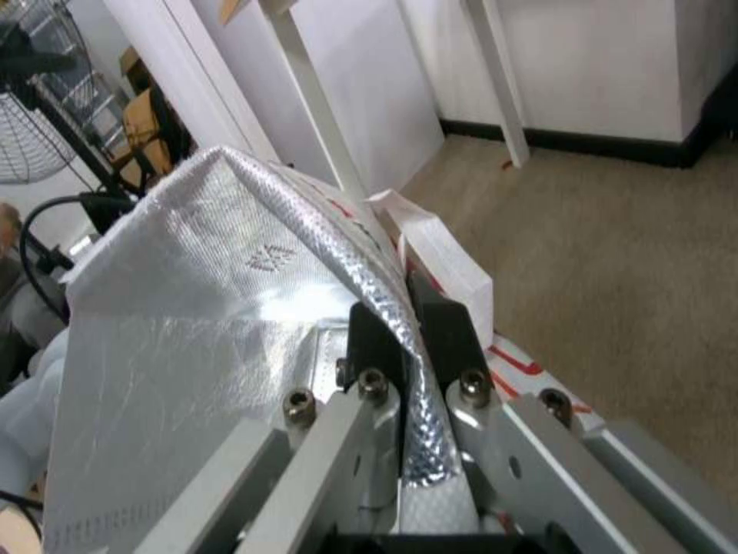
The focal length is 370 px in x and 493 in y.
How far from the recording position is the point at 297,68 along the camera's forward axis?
0.823 metres

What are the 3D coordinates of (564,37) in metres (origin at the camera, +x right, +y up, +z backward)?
(0.480, 0.450, -0.915)

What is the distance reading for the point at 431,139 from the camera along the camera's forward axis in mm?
1545

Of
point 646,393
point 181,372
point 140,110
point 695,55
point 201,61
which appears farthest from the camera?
point 140,110

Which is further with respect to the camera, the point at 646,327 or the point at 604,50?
the point at 604,50

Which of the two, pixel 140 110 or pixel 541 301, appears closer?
pixel 541 301

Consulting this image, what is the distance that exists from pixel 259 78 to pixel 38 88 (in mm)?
596

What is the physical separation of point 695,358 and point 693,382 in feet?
0.121

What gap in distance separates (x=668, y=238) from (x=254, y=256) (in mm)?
897

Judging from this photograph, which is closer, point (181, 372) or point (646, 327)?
point (181, 372)

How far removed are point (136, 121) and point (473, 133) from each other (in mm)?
1731

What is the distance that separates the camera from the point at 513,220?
106.1 centimetres

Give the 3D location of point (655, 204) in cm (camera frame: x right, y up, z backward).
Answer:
(64.2, 12.7, -83.3)

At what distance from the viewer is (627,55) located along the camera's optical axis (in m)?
0.818

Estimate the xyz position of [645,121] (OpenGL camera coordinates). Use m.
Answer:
(0.644, 0.278, -0.865)

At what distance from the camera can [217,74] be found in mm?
1064

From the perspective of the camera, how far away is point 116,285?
18.2 centimetres

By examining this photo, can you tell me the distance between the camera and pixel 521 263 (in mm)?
952

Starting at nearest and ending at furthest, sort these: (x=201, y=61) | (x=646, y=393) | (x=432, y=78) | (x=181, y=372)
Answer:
(x=181, y=372) → (x=646, y=393) → (x=201, y=61) → (x=432, y=78)

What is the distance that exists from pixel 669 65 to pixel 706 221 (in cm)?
25.2

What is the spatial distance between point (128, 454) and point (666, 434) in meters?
0.717

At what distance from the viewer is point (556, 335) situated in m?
0.783

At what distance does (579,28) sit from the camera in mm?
874
